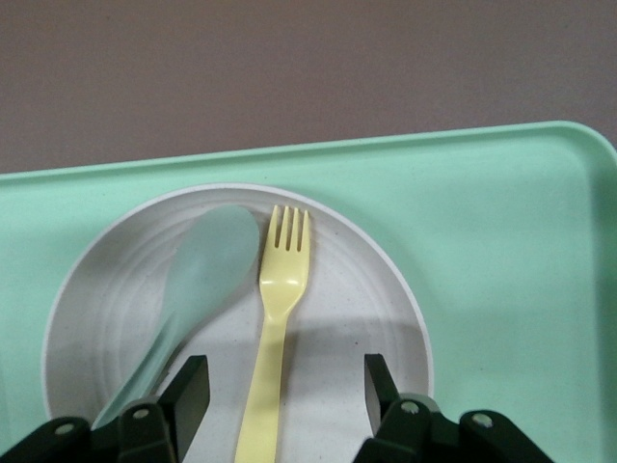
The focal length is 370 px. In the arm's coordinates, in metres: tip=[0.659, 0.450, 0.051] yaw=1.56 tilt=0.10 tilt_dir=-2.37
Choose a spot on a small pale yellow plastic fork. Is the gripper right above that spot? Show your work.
Small pale yellow plastic fork: at (274, 318)
Spot straight below the gripper: (296, 338)
Error right in the picture ≈ -0.010 m
Error up in the picture ≈ 0.013 m
Picture right, in the arm's axes = (cos(yaw), sin(yaw)) = (cos(1.56), sin(1.56)) = (0.011, 1.000)
Picture up, in the arm's axes = (-sin(yaw), cos(yaw)) = (-1.000, 0.011)
Move = error right × picture right + error up × picture up = -0.010 × (0.011, 1.000) + 0.013 × (-1.000, 0.011) = (-0.013, -0.010) m
Target = tip + move = (0.659, 0.450) + (-0.013, -0.010) = (0.646, 0.440) m
Distance to move = √((-0.013)² + (-0.010)²) = 0.016 m
Lined up (within 0.02 m)? 0.016 < 0.02, so yes
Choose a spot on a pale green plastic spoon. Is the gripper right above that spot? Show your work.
Pale green plastic spoon: at (197, 288)
Spot straight below the gripper: (296, 338)
Error right in the picture ≈ -0.047 m
Error up in the picture ≈ 0.031 m
Picture right, in the arm's axes = (cos(yaw), sin(yaw)) = (cos(1.56), sin(1.56)) = (0.011, 1.000)
Picture up, in the arm's axes = (-sin(yaw), cos(yaw)) = (-1.000, 0.011)
Move = error right × picture right + error up × picture up = -0.047 × (0.011, 1.000) + 0.031 × (-1.000, 0.011) = (-0.032, -0.047) m
Target = tip + move = (0.659, 0.450) + (-0.032, -0.047) = (0.627, 0.403) m
Distance to move = √((-0.032)² + (-0.047)²) = 0.057 m
Lined up (within 0.02 m)? 0.057 ≥ 0.02, so no
